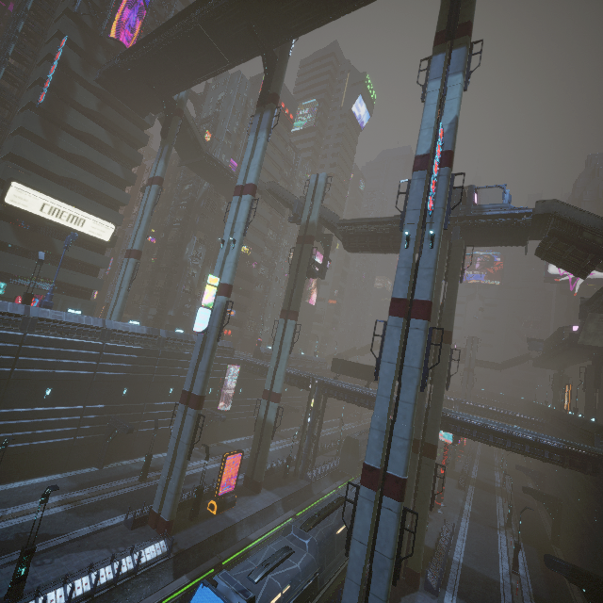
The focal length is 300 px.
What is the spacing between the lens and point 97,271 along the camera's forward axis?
39.5 m

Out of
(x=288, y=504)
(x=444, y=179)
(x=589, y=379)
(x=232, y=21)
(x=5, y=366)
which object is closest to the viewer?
(x=444, y=179)

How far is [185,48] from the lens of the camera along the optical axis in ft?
96.2

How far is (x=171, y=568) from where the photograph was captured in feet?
65.6

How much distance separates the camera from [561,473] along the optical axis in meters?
36.6

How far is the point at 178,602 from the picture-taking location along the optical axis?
18.3 meters

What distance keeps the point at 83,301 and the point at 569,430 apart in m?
61.4

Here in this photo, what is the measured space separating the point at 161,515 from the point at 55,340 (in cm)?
1685

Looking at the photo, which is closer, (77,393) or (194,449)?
(77,393)

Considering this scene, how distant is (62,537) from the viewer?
65.5 ft

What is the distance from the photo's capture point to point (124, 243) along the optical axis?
60281 mm

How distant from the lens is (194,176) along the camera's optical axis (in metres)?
50.6

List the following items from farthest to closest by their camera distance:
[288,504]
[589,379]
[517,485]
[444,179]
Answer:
[517,485]
[589,379]
[288,504]
[444,179]

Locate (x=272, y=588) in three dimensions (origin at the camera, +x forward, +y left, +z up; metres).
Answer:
(16.11, 1.54, -15.33)

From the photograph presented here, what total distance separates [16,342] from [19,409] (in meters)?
5.51

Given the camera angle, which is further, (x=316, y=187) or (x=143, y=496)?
(x=316, y=187)

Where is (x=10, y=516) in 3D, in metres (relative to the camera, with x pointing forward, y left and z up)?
(20.77, 20.02, -14.83)

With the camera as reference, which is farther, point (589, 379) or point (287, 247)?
point (287, 247)

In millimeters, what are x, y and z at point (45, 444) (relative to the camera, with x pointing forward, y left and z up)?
(25922, 21993, -12272)

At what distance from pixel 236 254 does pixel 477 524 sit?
3999 centimetres

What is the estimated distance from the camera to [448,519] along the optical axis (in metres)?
34.1

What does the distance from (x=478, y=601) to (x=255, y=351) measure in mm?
37681

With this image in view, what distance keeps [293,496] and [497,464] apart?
54733mm
